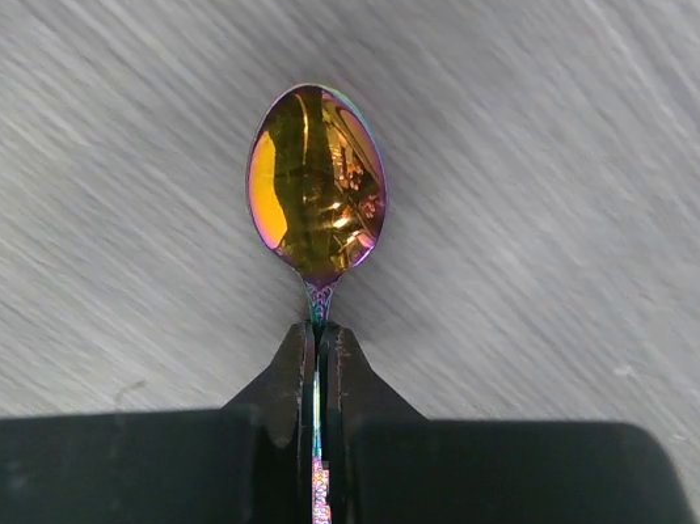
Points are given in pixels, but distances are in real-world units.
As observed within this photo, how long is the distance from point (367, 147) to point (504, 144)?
0.037 m

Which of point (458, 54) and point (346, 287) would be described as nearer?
point (458, 54)

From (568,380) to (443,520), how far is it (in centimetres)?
14.3

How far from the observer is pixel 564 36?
122mm

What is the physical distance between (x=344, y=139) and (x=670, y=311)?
0.107 metres

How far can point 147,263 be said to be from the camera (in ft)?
0.466

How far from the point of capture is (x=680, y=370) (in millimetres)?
156

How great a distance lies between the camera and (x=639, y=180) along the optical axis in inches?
5.31

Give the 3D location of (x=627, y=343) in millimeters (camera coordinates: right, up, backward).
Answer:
(82, -24, -152)

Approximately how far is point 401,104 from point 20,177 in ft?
0.332

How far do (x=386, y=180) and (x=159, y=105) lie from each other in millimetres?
59

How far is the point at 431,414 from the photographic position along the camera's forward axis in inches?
6.35

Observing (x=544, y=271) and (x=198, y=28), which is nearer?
(x=198, y=28)

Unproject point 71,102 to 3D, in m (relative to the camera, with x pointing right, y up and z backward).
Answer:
(-0.070, 0.040, -0.126)

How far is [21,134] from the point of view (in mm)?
129

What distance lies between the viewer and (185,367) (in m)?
0.154

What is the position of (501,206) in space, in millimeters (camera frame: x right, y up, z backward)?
(40, 15, -137)

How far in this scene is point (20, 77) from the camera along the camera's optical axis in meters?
0.124

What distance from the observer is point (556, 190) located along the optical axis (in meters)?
0.136

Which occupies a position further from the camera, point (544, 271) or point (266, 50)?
point (544, 271)

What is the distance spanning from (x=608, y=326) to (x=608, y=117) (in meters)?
0.060
